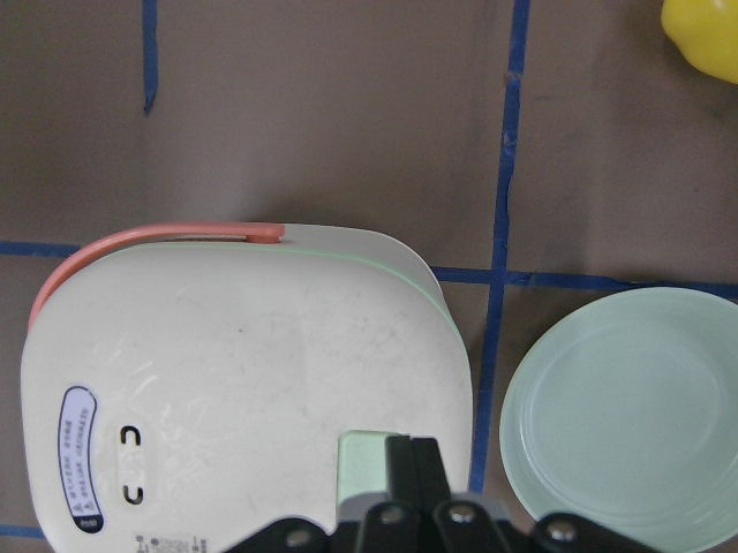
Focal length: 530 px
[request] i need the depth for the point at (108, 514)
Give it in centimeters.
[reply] That's 20.9 centimeters.
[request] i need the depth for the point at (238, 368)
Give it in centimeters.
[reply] That's 19.5 centimeters.
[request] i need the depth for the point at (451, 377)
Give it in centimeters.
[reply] That's 20.0 centimeters.
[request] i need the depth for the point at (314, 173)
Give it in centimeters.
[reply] That's 36.4 centimeters.
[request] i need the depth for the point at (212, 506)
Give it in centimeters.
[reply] That's 20.5 centimeters.
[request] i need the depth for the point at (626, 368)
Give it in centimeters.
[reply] That's 36.3 centimeters.
